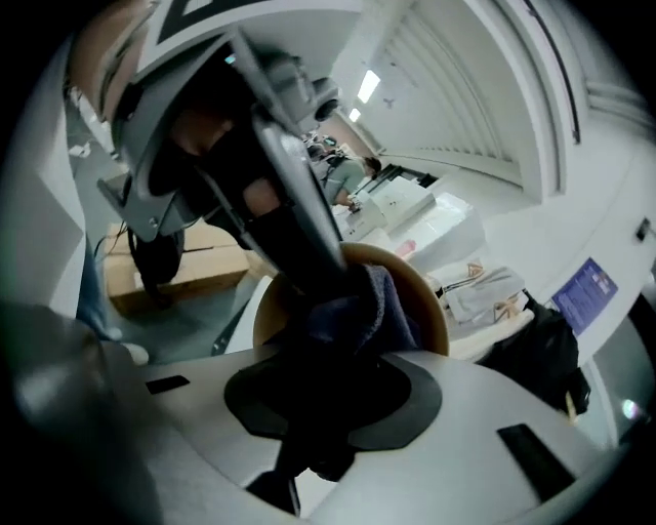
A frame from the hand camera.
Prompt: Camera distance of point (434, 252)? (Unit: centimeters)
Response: 102.1 cm

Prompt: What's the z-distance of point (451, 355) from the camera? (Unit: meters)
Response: 0.486 m

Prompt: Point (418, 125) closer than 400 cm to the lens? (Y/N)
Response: Y

